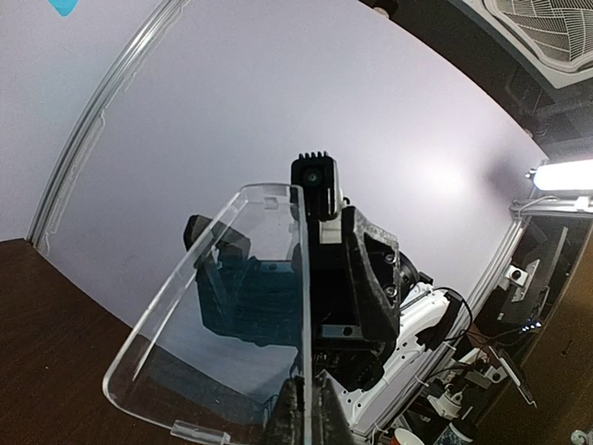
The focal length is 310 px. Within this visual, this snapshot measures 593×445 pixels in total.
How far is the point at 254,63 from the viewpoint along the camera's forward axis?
0.618 m

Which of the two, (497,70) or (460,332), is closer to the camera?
(460,332)

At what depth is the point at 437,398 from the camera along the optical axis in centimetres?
117.7

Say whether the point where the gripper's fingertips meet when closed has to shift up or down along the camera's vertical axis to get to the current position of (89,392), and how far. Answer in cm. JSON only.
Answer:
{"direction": "down", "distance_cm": 19.4}

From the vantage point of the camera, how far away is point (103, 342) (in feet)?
1.574

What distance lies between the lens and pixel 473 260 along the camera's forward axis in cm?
69.0

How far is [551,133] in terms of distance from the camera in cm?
195.8

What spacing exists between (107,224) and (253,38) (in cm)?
54.3

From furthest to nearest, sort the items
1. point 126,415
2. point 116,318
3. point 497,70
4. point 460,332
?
point 497,70
point 460,332
point 116,318
point 126,415

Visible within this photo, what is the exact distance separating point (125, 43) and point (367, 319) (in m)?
0.772

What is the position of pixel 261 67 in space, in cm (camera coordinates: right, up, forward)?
(-9.6, 36.3, 62.0)

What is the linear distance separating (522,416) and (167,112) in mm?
2935

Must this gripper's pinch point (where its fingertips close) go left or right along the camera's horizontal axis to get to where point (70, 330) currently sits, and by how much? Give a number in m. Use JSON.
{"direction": "left", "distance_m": 0.429}

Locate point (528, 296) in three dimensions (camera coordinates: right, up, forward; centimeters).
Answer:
(50.9, -14.7, 57.6)

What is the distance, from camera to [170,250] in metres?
0.637

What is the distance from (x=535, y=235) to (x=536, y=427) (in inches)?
82.82

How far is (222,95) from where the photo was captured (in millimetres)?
619

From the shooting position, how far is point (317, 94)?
0.634m

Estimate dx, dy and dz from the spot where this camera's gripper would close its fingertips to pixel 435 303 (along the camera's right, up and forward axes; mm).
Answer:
(193, -54, 335)

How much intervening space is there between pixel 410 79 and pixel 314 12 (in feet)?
0.917

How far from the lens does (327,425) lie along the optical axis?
66 mm

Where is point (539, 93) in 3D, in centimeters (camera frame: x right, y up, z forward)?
(195.1, 115.3, 191.4)

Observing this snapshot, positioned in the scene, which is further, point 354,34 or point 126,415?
point 354,34

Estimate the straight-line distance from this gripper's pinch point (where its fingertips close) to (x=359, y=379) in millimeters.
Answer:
221

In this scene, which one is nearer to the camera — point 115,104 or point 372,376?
point 372,376

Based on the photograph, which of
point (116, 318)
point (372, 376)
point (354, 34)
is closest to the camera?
point (372, 376)

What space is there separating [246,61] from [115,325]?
63.7 cm
